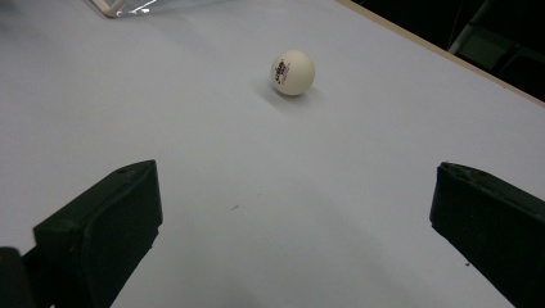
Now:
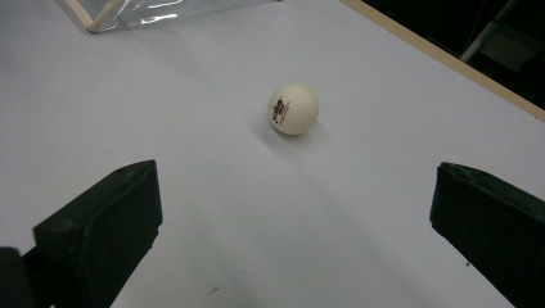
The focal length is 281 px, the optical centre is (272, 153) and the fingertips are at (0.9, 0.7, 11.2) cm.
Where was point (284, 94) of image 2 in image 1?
[285, 57]
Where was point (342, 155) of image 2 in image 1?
[336, 113]
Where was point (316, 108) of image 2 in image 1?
[312, 71]
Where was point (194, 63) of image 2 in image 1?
[203, 42]
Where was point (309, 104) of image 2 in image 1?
[306, 67]
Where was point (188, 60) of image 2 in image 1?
[197, 40]
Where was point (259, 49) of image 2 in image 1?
[258, 31]
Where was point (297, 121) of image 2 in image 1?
[296, 82]
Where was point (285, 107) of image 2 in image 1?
[286, 68]
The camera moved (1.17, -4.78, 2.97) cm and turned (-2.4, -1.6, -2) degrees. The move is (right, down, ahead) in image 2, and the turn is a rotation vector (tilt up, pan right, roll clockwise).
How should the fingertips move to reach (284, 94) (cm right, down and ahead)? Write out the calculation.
Match in image 1: (285, 57)
Lens distortion: small
Without the rotation = (285, 57) rotated by (2.4, 1.6, 2) degrees = (297, 44)
Disparity in y = 44 - 94 = -50 px
Pixels from centre = 44 - 153 = -109 px
Depth = (focal length · move down - pixels from centre · move ahead) / disparity = (281 · (-4.78) - (-109) · 2.97) / (-50) = (-1343.18 - (-323.73)) / (-50) = -1019.45 / (-50) = 20.4 cm
Right of the camera = (x - centre x) · depth / focal length = (284 - 272) · 20.4 / 281 = 0.9 cm
Down from the camera = (y - centre y) · depth / focal length = (94 - 153) · 20.4 / 281 = -4.3 cm
From the fingertips = (right, down, depth) - fingertips = (0.9, -4.3, 20.4) - (0.9, 0.7, 11.2) = (0.0, -5.0, 9.2) cm
If I closed now, would that point be between the fingertips? no
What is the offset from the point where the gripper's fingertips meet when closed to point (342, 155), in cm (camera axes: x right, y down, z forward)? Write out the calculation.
Match in image 1: (336, 113)
Lens distortion: small
Without the rotation = (336, 113) rotated by (2.4, 1.6, 2) degrees = (346, 103)
Disparity in y = 103 - 155 = -52 px
Pixels from centre = 103 - 153 = -50 px
Depth = (focal length · move down - pixels from centre · move ahead) / disparity = (281 · (-4.78) - (-50) · 2.97) / (-52) = (-1343.18 - (-148.5)) / (-52) = -1194.68 / (-52) = 23.0 cm
Right of the camera = (x - centre x) · depth / focal length = (342 - 272) · 23.0 / 281 = 5.7 cm
Down from the camera = (y - centre y) · depth / focal length = (155 - 153) · 23.0 / 281 = 0.2 cm
From the fingertips = (right, down, depth) - fingertips = (5.7, 0.2, 23.0) - (0.9, 0.7, 11.2) = (4.8, -0.5, 11.8) cm
If I closed now, would that point be between the fingertips? no
